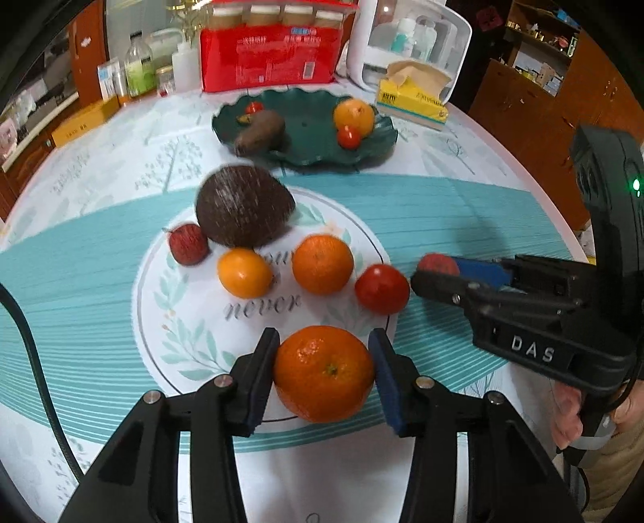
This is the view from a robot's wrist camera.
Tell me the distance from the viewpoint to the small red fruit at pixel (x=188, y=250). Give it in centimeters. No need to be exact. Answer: 16 cm.
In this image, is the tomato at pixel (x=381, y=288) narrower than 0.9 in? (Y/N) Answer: N.
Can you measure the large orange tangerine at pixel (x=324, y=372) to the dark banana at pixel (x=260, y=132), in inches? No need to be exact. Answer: 8 in.
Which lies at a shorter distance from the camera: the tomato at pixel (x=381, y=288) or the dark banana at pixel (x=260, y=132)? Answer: The tomato.
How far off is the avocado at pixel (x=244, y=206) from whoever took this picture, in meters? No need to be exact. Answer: 0.15 m.
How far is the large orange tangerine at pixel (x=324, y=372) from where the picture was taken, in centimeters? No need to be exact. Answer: 9 cm.
